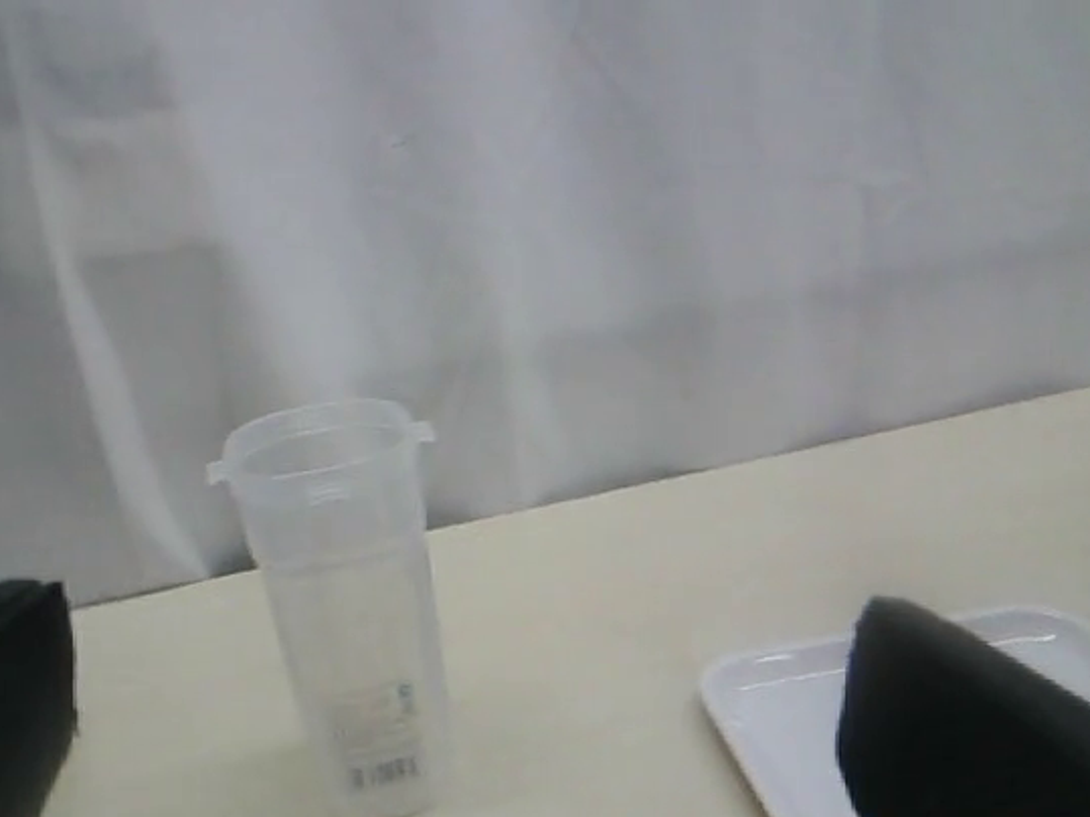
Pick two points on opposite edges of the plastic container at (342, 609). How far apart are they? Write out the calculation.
Physical size ≈ 17.2 cm
Edges: (317, 405), (339, 807)
Size in pixels = sqrt((339 - 317)^2 + (807 - 405)^2) = 403 px
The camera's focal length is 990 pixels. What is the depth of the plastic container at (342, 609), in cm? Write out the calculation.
Depth = focal length * physical size / size in pixels = 990 * 17.2 / 403 = 42.3 cm
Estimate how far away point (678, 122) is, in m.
0.63
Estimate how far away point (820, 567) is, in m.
0.57
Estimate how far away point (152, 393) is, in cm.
60.7
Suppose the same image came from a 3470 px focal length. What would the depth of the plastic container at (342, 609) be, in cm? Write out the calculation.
Depth = focal length * physical size / size in pixels = 3470 * 17.2 / 403 = 148.1 cm
